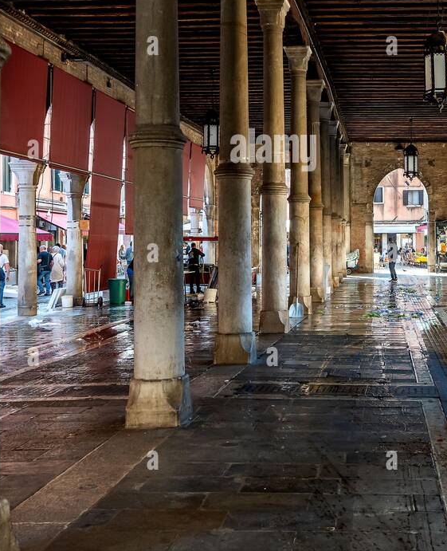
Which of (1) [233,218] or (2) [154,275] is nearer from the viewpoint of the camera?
(2) [154,275]

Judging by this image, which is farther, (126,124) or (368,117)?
(368,117)

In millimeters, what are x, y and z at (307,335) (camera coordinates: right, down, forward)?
(1280, 892, 13123)

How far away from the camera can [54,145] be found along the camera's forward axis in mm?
15614

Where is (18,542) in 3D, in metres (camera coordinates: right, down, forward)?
(-0.95, 1.24, 4.25)

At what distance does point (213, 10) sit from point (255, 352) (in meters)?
6.70

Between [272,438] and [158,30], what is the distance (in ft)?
10.4

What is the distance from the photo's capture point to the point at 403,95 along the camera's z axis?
2323 centimetres

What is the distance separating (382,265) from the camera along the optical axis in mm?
50126

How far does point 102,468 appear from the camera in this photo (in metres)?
5.60

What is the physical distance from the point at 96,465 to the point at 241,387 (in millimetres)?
2963

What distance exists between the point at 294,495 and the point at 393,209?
171 feet

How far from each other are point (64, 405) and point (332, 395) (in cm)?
241

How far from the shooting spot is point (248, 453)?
5.92 meters

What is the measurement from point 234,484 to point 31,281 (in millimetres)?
13005

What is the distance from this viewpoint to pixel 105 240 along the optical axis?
719 inches

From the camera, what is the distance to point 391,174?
54.5m

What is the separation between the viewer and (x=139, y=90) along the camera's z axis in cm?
665

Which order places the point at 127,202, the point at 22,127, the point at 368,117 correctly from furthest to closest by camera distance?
the point at 368,117, the point at 127,202, the point at 22,127

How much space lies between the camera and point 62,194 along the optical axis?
113ft

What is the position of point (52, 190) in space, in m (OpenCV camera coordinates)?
(-6.51, -3.29, 33.27)

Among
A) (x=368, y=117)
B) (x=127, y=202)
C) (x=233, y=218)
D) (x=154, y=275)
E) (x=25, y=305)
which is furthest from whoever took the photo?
(x=368, y=117)
